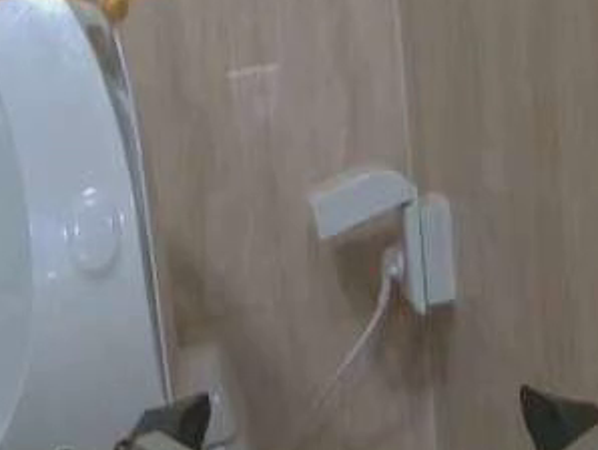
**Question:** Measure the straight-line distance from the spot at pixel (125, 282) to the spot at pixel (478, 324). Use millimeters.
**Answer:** Straight line: 365 millimeters.

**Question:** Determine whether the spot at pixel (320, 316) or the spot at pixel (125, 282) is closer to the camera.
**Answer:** The spot at pixel (125, 282), it seems.

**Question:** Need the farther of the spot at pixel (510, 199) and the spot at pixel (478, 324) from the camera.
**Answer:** I'd go with the spot at pixel (478, 324).

